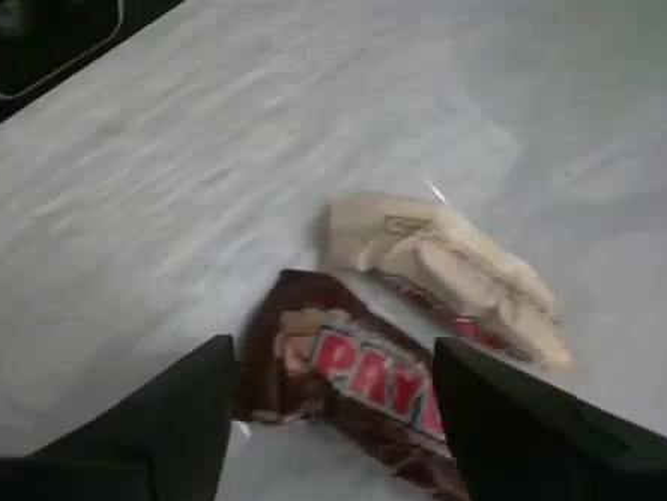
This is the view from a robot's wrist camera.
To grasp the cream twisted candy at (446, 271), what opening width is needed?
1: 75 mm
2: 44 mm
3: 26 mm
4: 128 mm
3: 26 mm

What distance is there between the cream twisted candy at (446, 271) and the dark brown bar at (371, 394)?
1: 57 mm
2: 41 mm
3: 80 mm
2: 41 mm

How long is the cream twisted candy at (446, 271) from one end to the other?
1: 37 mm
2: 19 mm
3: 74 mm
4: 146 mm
3: 74 mm

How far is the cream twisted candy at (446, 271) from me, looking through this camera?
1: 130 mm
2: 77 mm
1: 130 mm

